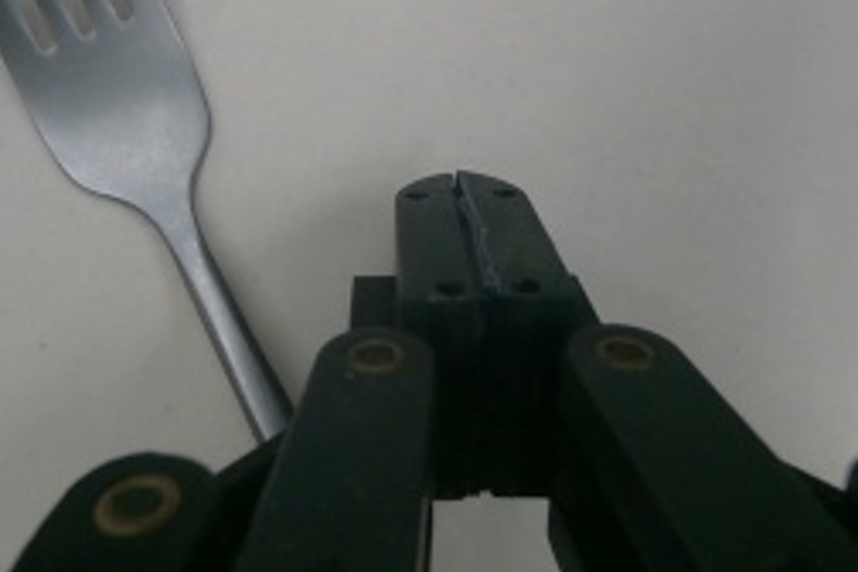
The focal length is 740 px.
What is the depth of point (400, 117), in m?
0.120
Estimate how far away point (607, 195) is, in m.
0.126
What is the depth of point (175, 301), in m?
0.107
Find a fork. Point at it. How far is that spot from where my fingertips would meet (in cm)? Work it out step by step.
Where the fingertips would meet: pixel (457, 233), depth ≈ 11.4 cm
Fork: pixel (107, 97), depth ≈ 10.8 cm
Forward = object depth - fingertip depth = 10.8 - 11.4 = -0.6 cm
Right of the fingertips ≈ -5.2 cm
Down from the fingertips ≈ -2.0 cm
Distance = √(forward² + right² + down²) = √((-0.6)² + (-5.2)² + (-2.0)²) = 5.6 cm
